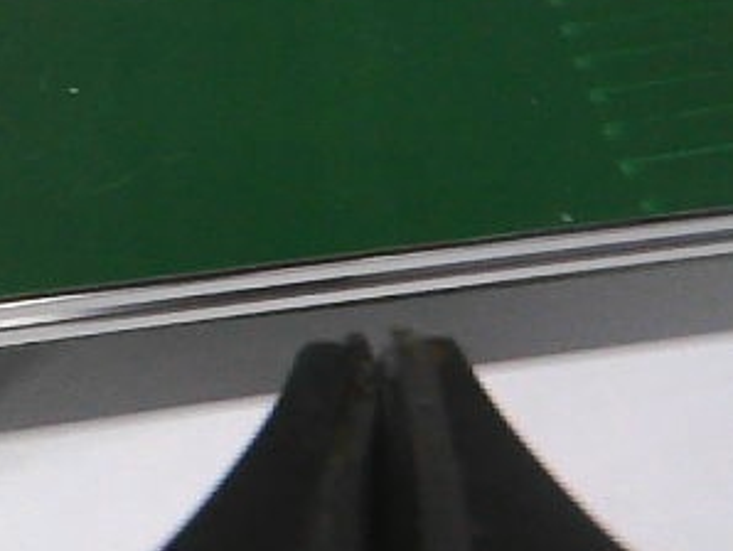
### How far is the surface at (352,136) away from the surface at (660,475)? (in inches)
5.6 in

### What's the camera depth reading for the surface at (626,257)? (in inches)
14.0 in

### Compute the depth of the surface at (660,475) in camera coordinates. (in inches)
15.0 in

### What is the Euclidean distance between the surface at (412,158) and the surface at (626,257)? (in inches)
2.7 in

### Give me the depth of the surface at (412,99). (in inches)
14.5 in

### The surface at (424,239) — depth? (in inches)
13.3 in

### How far is the surface at (485,156) from where the picture was taken? (in inches)
14.1 in

